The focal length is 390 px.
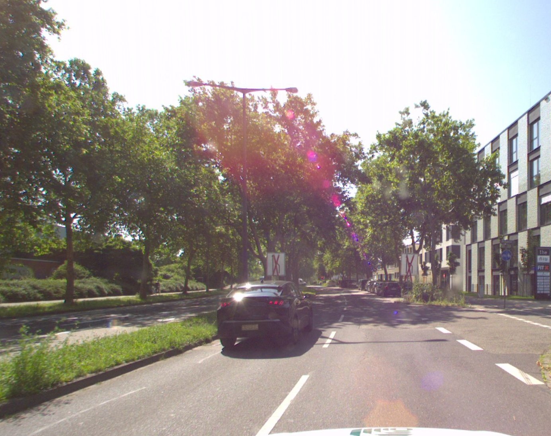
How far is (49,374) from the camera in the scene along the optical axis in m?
6.45

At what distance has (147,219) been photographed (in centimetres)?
3408

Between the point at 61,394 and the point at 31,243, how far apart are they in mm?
29640

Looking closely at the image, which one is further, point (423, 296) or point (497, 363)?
point (423, 296)

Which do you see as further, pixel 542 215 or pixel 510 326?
pixel 542 215

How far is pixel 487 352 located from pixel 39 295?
3888 cm

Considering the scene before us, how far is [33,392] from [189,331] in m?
5.20

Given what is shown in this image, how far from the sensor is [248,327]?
8.56 metres

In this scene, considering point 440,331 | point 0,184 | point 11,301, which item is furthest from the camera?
point 11,301

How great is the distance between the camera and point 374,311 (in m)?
18.4

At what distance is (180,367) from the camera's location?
780 centimetres

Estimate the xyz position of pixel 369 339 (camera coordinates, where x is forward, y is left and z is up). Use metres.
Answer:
(9.58, -2.45, -3.13)

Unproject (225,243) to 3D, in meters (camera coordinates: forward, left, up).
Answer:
(59.39, 6.51, -3.91)

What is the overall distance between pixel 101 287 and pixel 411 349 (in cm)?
4434

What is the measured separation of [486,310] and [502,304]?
16.3 feet

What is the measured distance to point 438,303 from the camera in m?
21.8

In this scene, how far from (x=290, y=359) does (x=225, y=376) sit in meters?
1.59

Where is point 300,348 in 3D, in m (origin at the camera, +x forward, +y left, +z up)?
(8.98, -0.60, -3.04)

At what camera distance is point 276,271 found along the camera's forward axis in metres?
27.4

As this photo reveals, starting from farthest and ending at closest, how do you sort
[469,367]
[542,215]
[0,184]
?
[542,215]
[0,184]
[469,367]

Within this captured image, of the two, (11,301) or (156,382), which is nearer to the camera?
(156,382)

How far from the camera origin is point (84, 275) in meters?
50.4

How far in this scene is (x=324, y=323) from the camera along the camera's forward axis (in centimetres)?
1426
